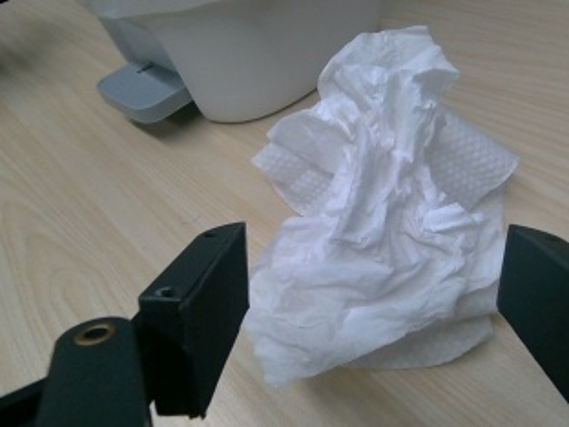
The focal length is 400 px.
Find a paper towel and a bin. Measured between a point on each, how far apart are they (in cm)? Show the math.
Paper towel: at (378, 219), depth ≈ 14.5 cm
Bin: at (250, 55), depth ≈ 22.5 cm
Gap across the image ≈ 11.3 cm
Depth gap = 22.5 - 14.5 = 8.0 cm
Distance = sqrt(gap across the image^2 + depth gap^2) = sqrt(11.3^2 + 8.0^2) = 13.8 cm
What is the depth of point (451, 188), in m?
0.18
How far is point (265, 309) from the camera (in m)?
0.14
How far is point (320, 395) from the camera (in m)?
0.15
